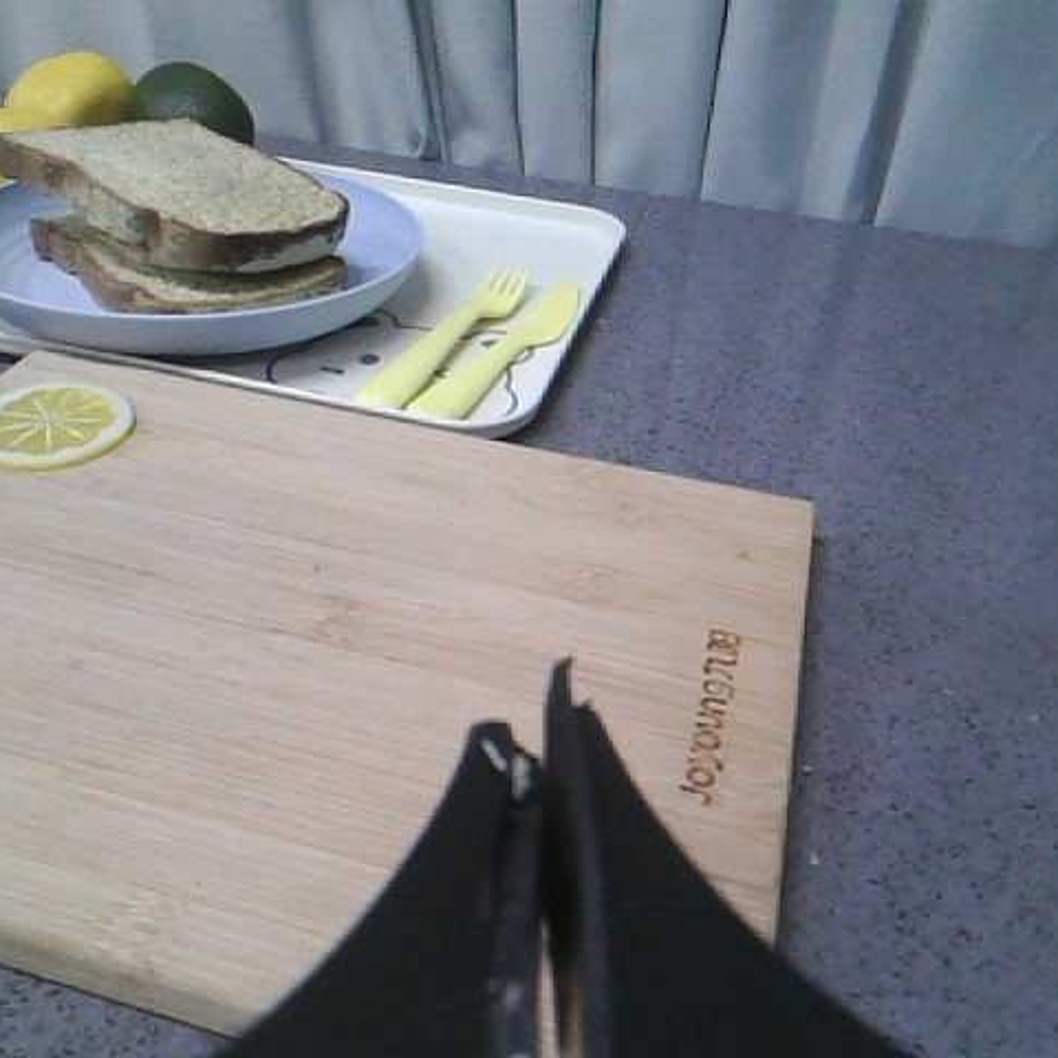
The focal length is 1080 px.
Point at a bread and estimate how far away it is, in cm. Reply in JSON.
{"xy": [168, 188], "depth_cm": 48.9}
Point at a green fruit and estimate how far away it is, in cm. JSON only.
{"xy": [175, 89], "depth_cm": 62.8}
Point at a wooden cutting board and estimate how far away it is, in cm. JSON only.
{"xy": [155, 693], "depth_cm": 31.1}
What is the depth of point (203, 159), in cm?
52.6
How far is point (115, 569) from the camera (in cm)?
35.3
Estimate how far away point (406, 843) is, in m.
0.274
